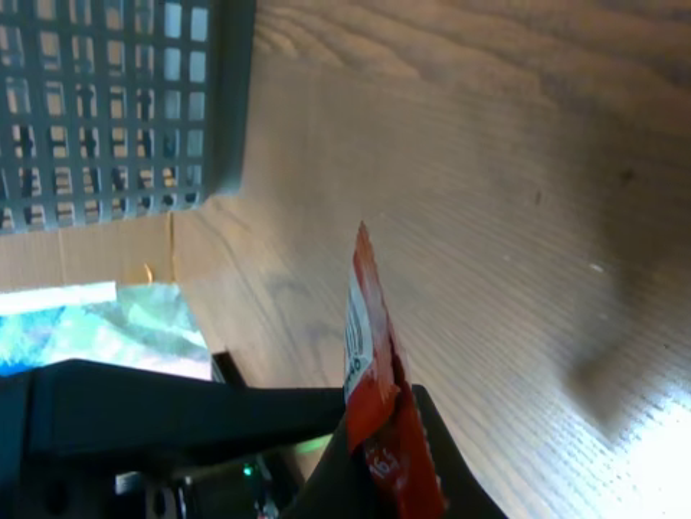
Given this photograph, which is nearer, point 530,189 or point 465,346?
point 530,189

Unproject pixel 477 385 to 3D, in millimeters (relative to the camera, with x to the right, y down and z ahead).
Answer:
(67, 64, 231)

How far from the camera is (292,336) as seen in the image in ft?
1.442

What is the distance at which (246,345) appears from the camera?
57.1cm

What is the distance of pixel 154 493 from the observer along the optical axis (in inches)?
5.22

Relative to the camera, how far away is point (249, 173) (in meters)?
0.501

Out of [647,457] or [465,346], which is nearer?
[647,457]

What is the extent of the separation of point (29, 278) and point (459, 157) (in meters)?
0.876

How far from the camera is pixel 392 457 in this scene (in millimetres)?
68

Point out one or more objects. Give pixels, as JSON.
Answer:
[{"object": "red packet", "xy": [367, 346]}]

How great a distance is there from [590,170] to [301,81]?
264 mm

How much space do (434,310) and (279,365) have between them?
262 millimetres

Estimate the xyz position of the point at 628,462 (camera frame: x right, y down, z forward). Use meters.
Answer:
(0.105, 0.075, 0.164)

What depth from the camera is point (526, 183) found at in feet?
0.634

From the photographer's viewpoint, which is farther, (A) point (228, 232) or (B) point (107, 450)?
(A) point (228, 232)

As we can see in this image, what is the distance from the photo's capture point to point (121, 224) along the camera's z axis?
88.9 centimetres

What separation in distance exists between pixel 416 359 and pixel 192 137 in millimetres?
327

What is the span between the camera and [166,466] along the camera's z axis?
0.391 feet
